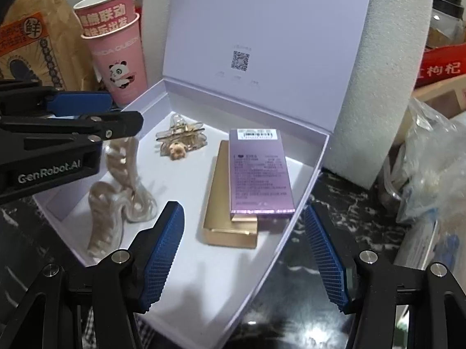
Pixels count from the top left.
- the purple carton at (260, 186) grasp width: 5.0 cm
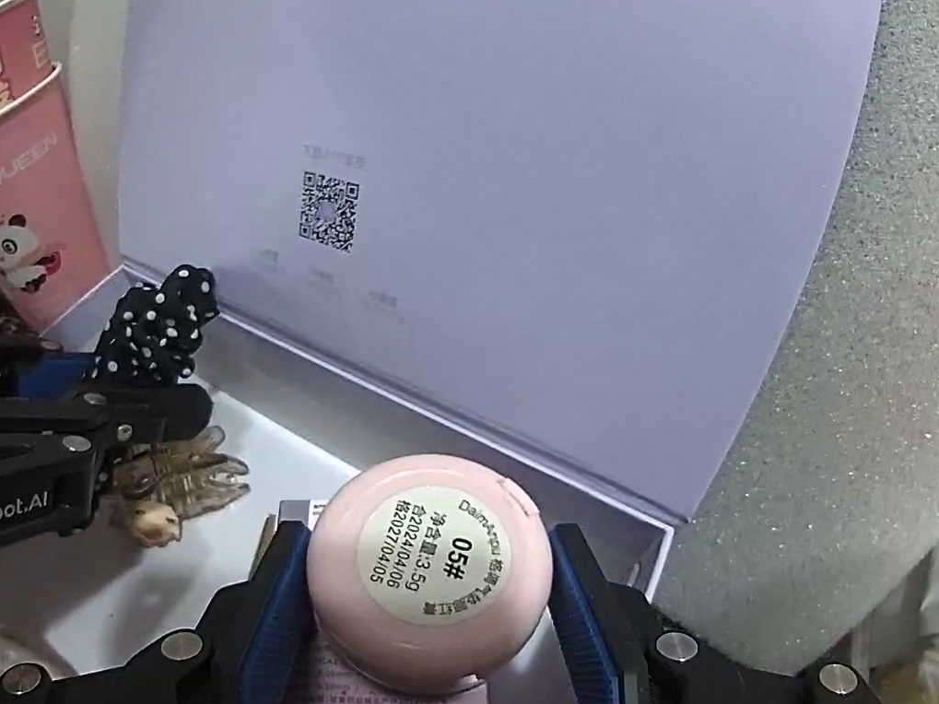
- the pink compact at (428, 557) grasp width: 4.7 cm
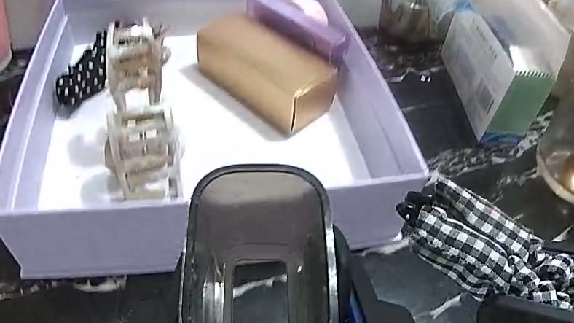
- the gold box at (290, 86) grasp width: 5.6 cm
